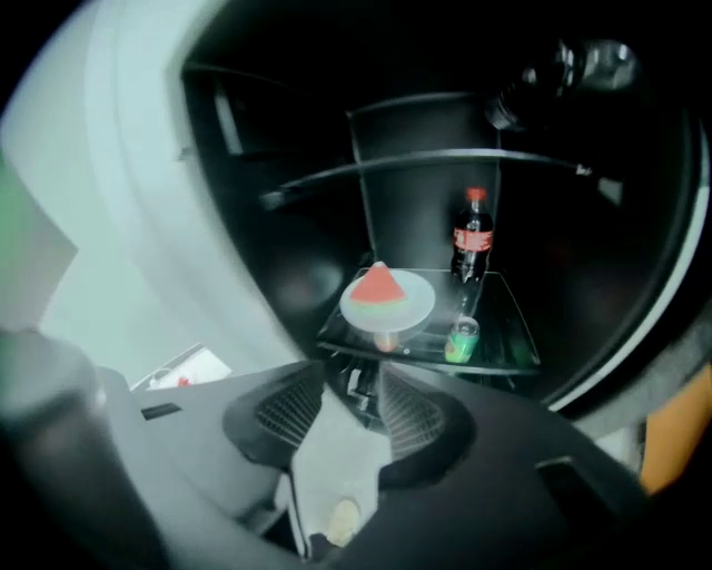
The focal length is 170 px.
**Give me the depth of the cola bottle at (472, 237). Measure in cm. Format: JSON**
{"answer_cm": 22.9}

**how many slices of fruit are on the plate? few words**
just one

**Please tell me the depth of the white plate at (417, 303) as seen from the camera. Measure in cm. Format: JSON**
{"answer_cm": 25.0}

**What's the 3D distance the point at (385, 278) to the cola bottle at (472, 237), in cm? Format: JSON**
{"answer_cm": 15.4}

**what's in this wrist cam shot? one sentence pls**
A gripper is facing a dark compartment with a shelf holding a watermelon slice on a plate, a cola bottle and a green can.

**Work out how far the point at (385, 278) is from the camera's viewpoint. Measure in cm. Format: JSON**
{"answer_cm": 24.9}

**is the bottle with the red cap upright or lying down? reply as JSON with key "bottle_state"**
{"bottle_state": "upright"}

